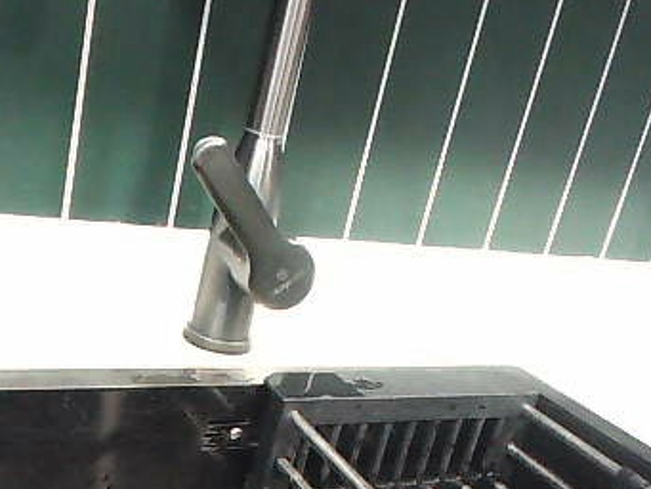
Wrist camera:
**farther from camera: the spot at x=646, y=102 or the spot at x=411, y=342? Answer in a sentence.**
The spot at x=646, y=102 is further.

**Kindly provide the distance between the spot at x=644, y=266 and the spot at x=411, y=342. Answer in centimetres. Answer in a sentence.**
My estimate is 35.5 centimetres.

**Which is more close to camera, the spot at x=552, y=178 or the spot at x=308, y=172? Tell me briefly.**
Going with the spot at x=308, y=172.

**The spot at x=241, y=85 closer than 100 centimetres to the lens? (yes/no)**
Yes.

**If you measured straight from the spot at x=308, y=172 to the spot at x=241, y=85 with a ruler, what would you get (centimetres)? Tell me briefly.**
Approximately 9.0 centimetres.

